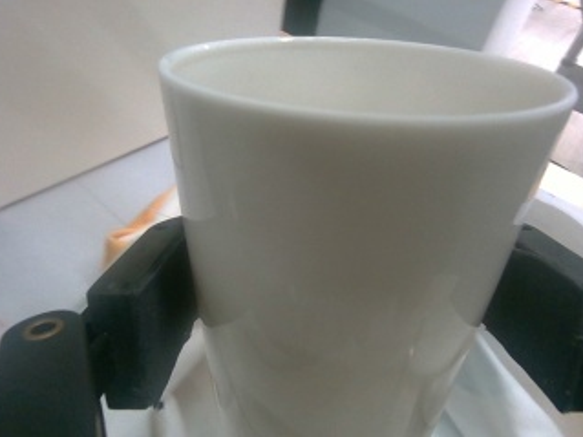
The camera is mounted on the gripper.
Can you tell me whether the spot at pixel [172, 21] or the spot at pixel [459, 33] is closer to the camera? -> the spot at pixel [172, 21]
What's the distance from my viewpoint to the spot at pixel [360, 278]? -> 0.054m
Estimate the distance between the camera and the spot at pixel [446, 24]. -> 1.533m
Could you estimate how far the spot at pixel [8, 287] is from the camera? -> 0.227m
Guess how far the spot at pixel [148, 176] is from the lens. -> 0.305m
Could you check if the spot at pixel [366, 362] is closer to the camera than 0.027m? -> no
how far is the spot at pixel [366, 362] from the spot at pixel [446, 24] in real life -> 1.769m
